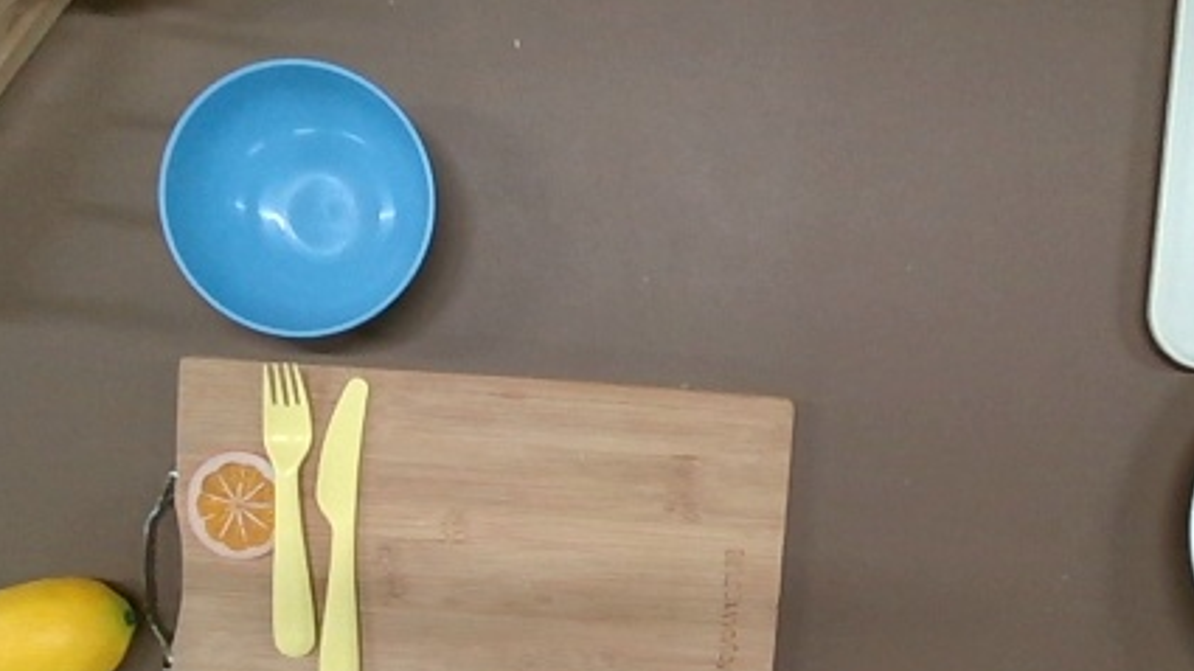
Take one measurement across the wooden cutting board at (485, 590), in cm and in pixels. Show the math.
Physical size ≈ 32.0 cm
Endpoints: (184, 571), (776, 609)
Size in the image = √((776 - 184)² + (609 - 571)²) = 593 px
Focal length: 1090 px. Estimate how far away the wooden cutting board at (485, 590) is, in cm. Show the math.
Depth = focal length · physical size / size in the image = 1090 · 32.0 / 593 = 58.8 cm
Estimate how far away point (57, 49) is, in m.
0.566
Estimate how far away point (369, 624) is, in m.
0.590
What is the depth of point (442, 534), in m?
0.587
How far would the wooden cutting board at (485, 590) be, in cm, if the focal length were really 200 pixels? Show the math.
Depth = focal length · physical size / size in the image = 200 · 32.0 / 593 = 10.8 cm
